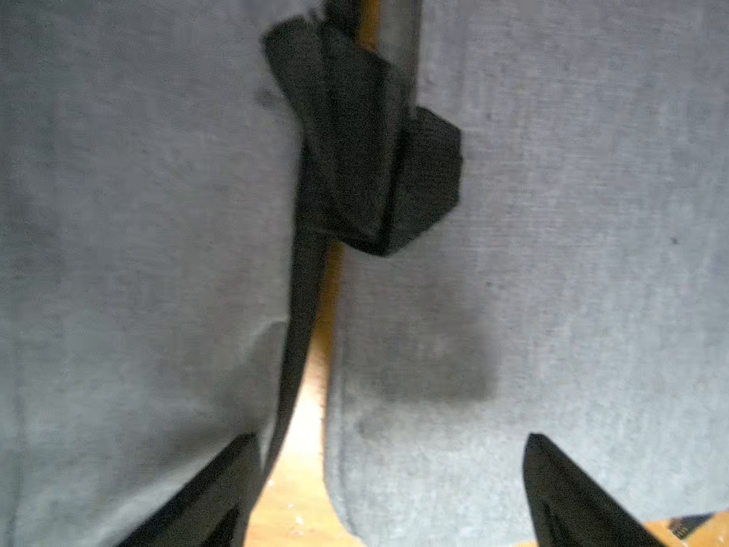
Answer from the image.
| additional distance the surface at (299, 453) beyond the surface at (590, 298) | 2.2 centimetres. |
